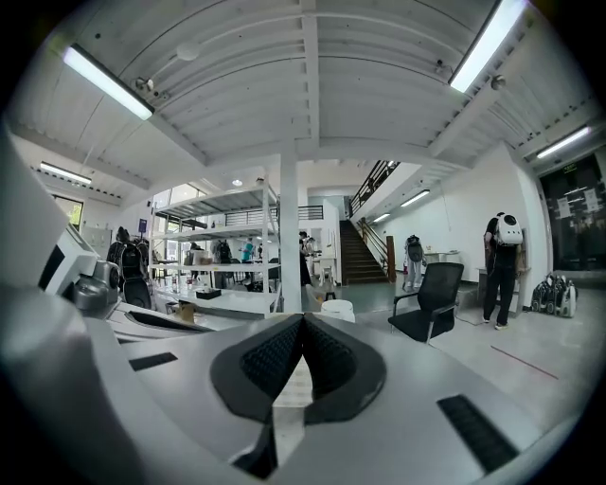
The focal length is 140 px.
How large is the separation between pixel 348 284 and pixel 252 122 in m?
3.848

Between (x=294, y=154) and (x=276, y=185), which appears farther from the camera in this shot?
(x=276, y=185)

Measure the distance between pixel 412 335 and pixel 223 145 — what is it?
328.6 cm

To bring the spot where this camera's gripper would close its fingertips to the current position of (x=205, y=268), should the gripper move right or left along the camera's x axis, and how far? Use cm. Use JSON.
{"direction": "left", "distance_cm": 109.1}

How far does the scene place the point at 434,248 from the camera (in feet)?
10.087

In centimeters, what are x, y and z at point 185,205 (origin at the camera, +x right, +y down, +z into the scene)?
(-158.8, -53.0, 156.7)

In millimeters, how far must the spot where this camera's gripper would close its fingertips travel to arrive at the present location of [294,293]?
1776

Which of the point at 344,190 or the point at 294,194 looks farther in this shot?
the point at 344,190

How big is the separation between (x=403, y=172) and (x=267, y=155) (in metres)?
2.755

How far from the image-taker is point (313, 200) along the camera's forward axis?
8.069 metres

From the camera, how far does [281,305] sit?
1626mm

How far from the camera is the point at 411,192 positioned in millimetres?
3578

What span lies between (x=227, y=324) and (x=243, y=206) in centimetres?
170.4

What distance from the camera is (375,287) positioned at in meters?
3.136

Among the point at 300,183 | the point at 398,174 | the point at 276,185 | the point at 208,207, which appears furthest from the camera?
the point at 300,183

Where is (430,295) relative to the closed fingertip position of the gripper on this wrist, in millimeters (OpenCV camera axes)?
(1302, 463, 1038)

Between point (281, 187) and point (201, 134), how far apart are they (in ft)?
4.851

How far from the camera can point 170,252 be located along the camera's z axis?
4.595m

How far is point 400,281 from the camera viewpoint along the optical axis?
3404 millimetres

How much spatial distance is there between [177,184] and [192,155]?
950 millimetres

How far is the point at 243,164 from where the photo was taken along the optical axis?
2.065 m

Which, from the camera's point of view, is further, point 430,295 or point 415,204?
point 415,204

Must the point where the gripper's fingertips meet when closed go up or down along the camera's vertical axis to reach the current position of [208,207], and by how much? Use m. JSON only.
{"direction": "up", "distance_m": 0.580}

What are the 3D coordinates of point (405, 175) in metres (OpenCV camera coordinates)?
(2.152, -1.457, 2.493)

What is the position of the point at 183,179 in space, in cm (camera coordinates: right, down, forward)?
(-234.2, -126.7, 216.5)

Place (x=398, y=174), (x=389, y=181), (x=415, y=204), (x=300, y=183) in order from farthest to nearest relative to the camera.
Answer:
1. (x=300, y=183)
2. (x=415, y=204)
3. (x=389, y=181)
4. (x=398, y=174)

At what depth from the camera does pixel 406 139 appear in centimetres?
169.8
